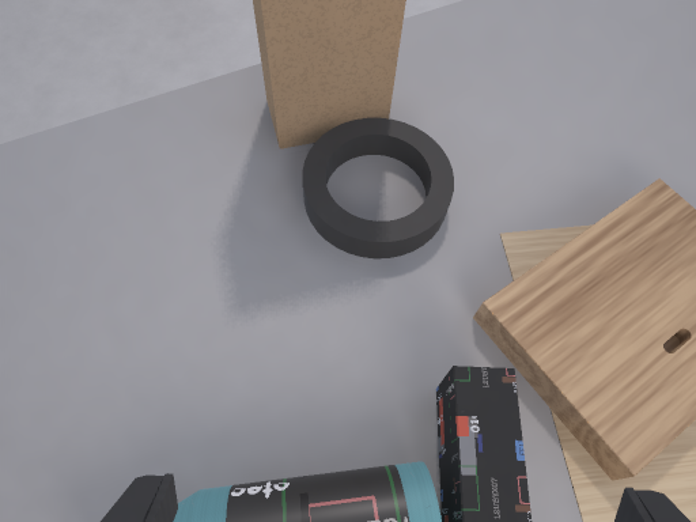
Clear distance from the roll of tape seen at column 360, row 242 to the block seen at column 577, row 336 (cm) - 6.2 cm
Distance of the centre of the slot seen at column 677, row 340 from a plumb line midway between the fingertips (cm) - 22.2 cm
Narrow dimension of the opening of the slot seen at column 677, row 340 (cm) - 0.8 cm
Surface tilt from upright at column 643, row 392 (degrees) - 90°
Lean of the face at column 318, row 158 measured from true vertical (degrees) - 90°
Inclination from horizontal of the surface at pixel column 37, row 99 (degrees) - 0°
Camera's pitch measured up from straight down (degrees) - 27°
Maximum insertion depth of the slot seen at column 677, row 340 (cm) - 1.2 cm
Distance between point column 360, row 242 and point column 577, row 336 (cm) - 14.7 cm
